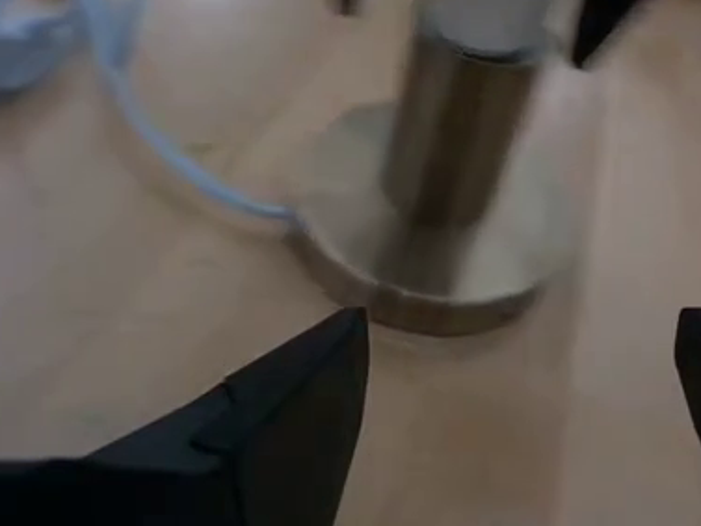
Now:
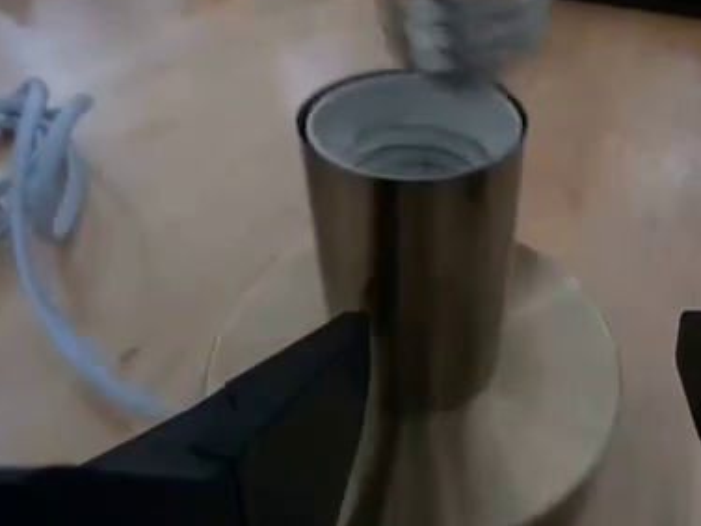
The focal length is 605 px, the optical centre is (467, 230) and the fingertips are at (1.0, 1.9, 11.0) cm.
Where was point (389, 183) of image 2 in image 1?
[469, 65]
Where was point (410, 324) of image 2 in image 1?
[443, 166]
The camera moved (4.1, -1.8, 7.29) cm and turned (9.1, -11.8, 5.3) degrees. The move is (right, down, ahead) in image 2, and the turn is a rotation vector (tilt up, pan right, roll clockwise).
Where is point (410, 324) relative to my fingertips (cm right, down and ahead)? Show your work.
Same point in image 1: (443, 166)
Lens distortion: small
With the camera's turn undone = (443, 166) rotated by (-9.1, 11.8, -5.3) degrees = (567, 259)
Parallax in x = 567 - 410 = 157 px
Pixels from centre = 567 - 467 = 100 px
Depth = (focal length × move right - pixels from centre × move ahead) / parallax = (605 × 4.1 - 100 × 7.29) / 157 = (2480.5 - 729) / 157 = 1751.5 / 157 = 11.2 cm
Right of the camera = (x - centre x) × depth / focal length = (410 - 467) × 11.2 / 605 = -1.1 cm
Down from the camera = (y - centre y) × depth / focal length = (324 - 230) × 11.2 / 605 = 1.7 cm
From the fingertips = (right, down, depth) - fingertips = (-1.1, 1.7, 11.2) - (1.0, 1.9, 11.0) = (-2.1, -0.2, 0.2) cm
Between the fingers? maybe
